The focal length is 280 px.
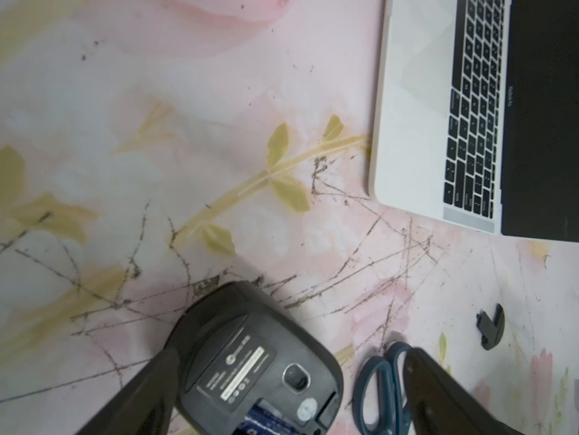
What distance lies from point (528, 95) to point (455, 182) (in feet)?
0.538

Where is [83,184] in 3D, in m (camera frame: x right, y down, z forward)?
(-0.082, -0.013, 0.111)

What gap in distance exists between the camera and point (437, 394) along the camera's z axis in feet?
0.257

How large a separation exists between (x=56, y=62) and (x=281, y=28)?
11.1 centimetres

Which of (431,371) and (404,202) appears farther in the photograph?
(404,202)

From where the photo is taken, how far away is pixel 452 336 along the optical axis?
27.3 cm

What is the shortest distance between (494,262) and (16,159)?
41.2 centimetres

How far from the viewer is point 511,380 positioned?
35.5 cm

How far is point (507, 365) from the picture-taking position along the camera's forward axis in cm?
34.9

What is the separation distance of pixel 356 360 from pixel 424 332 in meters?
0.086

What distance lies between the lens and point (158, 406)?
0.085m

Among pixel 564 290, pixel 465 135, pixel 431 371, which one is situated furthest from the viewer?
pixel 564 290

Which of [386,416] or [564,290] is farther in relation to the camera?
[564,290]

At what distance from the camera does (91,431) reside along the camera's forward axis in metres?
0.065

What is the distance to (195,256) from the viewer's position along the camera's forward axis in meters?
0.137

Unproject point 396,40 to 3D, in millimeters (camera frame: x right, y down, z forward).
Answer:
(81, -125, 205)

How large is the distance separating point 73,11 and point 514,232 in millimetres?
396

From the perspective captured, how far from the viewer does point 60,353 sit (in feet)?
0.359

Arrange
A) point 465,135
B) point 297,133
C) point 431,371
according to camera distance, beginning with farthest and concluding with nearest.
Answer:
point 465,135 → point 297,133 → point 431,371

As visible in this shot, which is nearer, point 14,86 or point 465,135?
point 14,86

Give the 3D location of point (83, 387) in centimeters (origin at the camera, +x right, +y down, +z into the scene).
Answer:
(-8.2, 6.3, 11.4)

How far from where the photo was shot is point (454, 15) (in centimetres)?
25.1

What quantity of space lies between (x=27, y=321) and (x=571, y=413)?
0.782 meters
